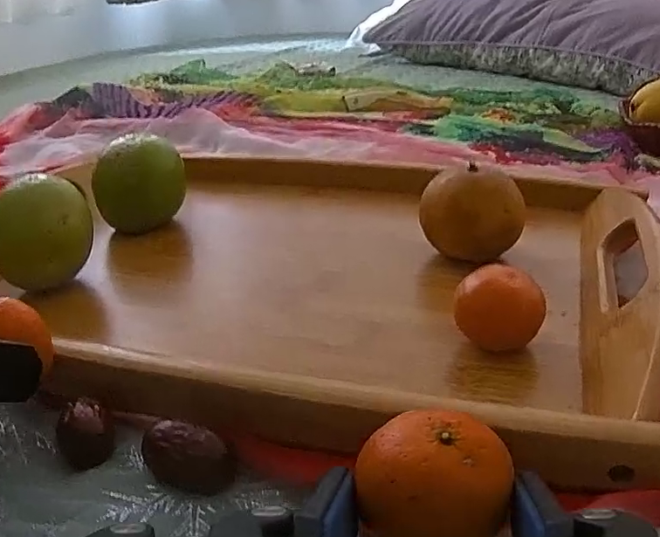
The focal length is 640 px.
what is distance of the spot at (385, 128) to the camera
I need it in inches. About 23.5 in
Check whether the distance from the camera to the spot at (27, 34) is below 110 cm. No
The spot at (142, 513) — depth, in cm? About 18.0 cm
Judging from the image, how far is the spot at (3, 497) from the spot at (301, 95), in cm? About 58.7 cm
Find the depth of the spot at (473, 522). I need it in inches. About 4.9 in
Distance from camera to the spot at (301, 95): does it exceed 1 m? No
